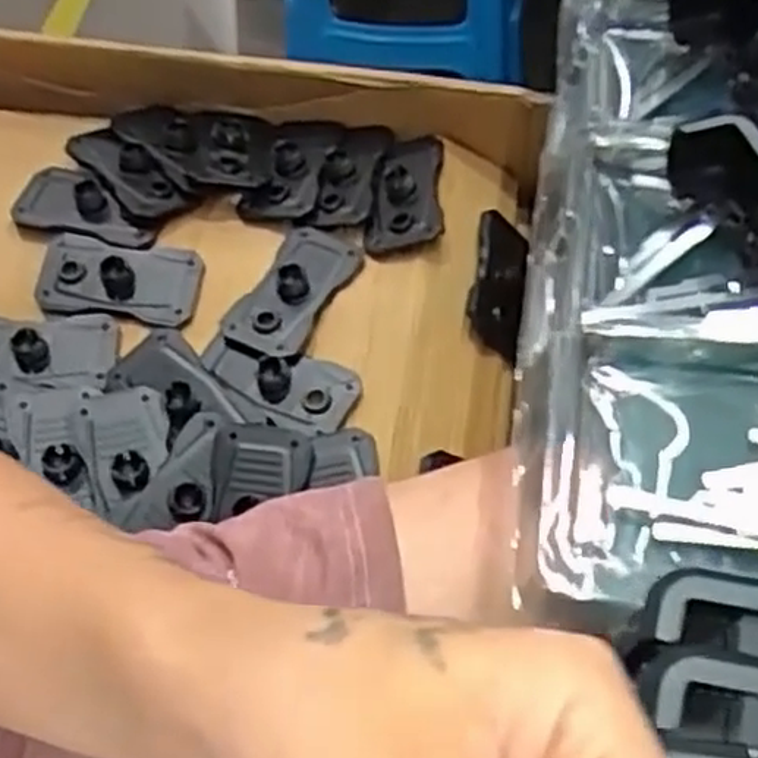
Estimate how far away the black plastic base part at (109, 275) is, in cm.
65.9
